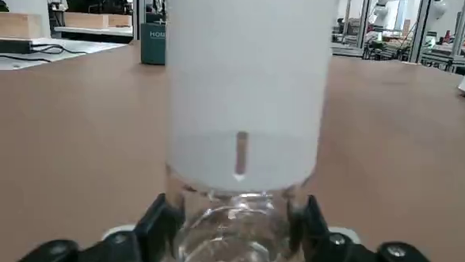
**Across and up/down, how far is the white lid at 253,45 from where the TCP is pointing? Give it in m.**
I'd say 0.009 m to the right and 0.077 m up.

